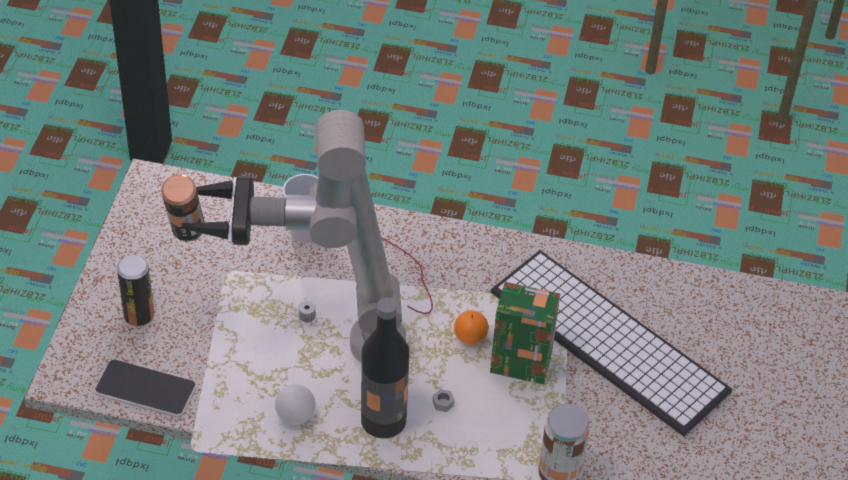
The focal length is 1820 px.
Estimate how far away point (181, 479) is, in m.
4.011
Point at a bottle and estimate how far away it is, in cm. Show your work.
Pixel: (384, 375)
Edge pixels: (361, 367), (408, 369)
Span in the image = sqrt((408 - 361)^2 + (369 - 367)^2) = 47 px
Actual span: about 7.4 cm
Distance = focal length * actual span / span in the image = 1820 * 7.4 / 47 = 286.6 cm
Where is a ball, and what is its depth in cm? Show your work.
Pixel: (295, 404)
Edge pixels: (275, 404), (315, 404)
Span in the image = 315 - 275 = 40 px
Actual span: about 6.5 cm
Distance = focal length * actual span / span in the image = 1820 * 6.5 / 40 = 295.8 cm
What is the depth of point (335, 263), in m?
3.228
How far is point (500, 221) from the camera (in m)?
4.546
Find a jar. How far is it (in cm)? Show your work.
Pixel: (564, 443)
Edge pixels: (543, 439), (586, 446)
Span in the image = sqrt((586 - 543)^2 + (446 - 439)^2) = 44 px
Actual span: about 6.7 cm
Distance = focal length * actual span / span in the image = 1820 * 6.7 / 44 = 277.1 cm
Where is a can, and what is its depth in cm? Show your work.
Pixel: (135, 290)
Edge pixels: (120, 292), (151, 288)
Span in the image = sqrt((151 - 120)^2 + (292 - 288)^2) = 31 px
Actual span: about 5.3 cm
Distance = focal length * actual span / span in the image = 1820 * 5.3 / 31 = 311.2 cm
